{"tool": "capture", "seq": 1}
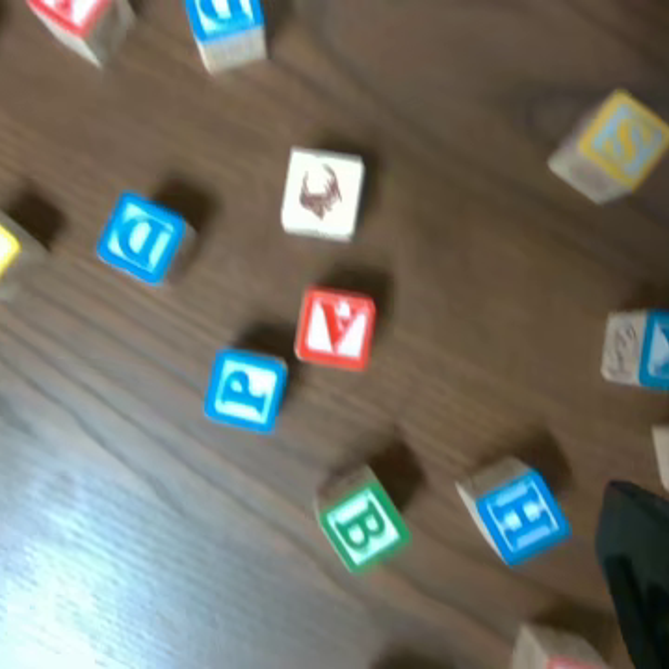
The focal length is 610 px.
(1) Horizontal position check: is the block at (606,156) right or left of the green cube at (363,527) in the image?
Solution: Right
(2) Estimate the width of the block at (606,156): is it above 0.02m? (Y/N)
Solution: Y
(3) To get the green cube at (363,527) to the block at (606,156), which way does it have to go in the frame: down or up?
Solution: Up
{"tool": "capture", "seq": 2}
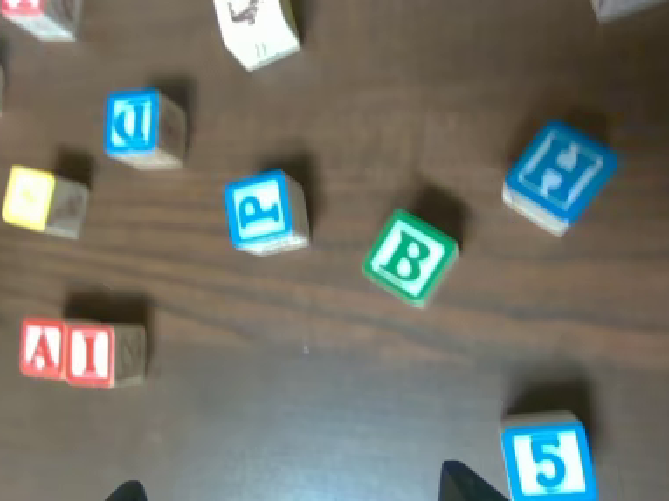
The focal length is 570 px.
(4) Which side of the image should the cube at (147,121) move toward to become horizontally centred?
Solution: Right
